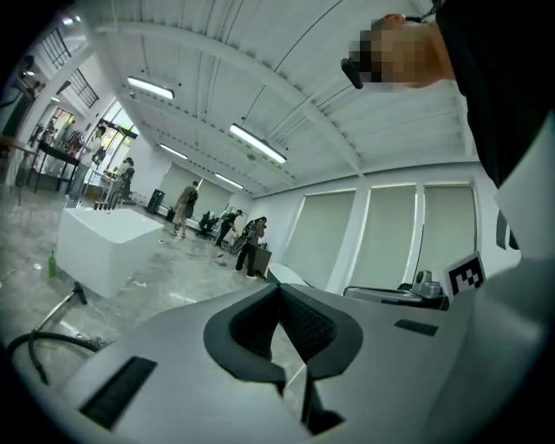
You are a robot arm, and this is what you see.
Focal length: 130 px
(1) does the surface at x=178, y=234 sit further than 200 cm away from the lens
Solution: yes
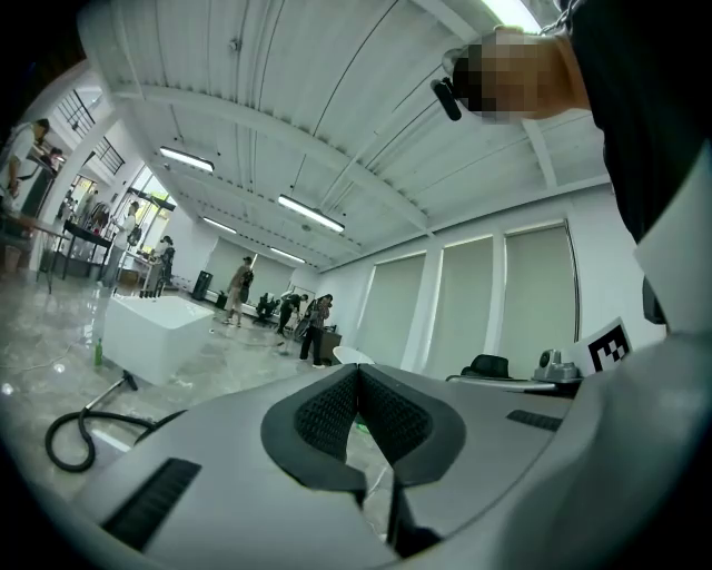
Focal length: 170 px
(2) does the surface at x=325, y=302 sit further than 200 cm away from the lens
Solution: yes
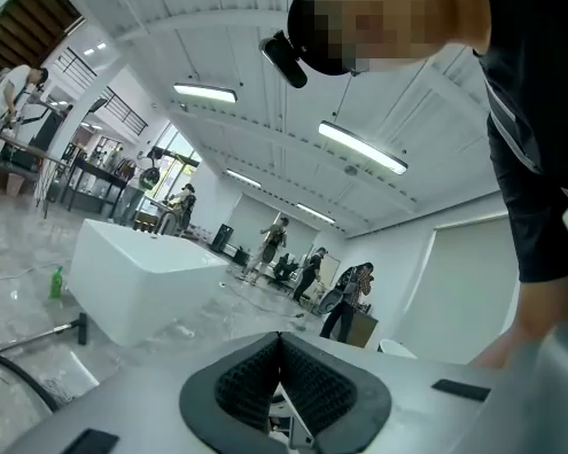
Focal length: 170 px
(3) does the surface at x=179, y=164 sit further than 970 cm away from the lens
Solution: no
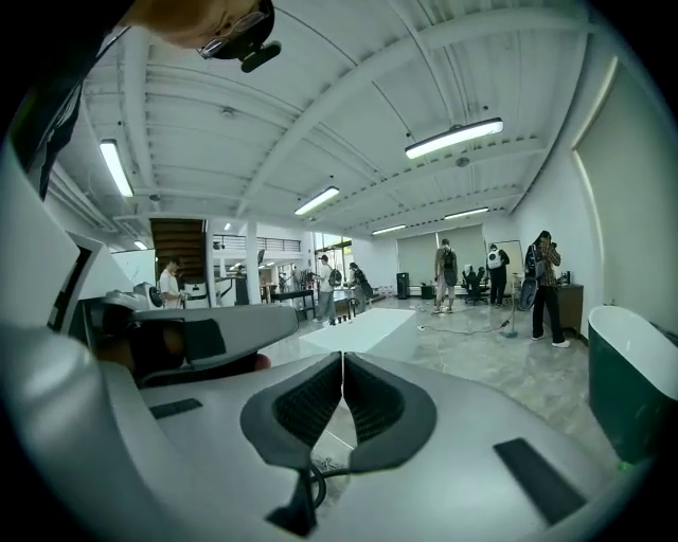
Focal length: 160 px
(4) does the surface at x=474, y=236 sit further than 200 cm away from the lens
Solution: yes
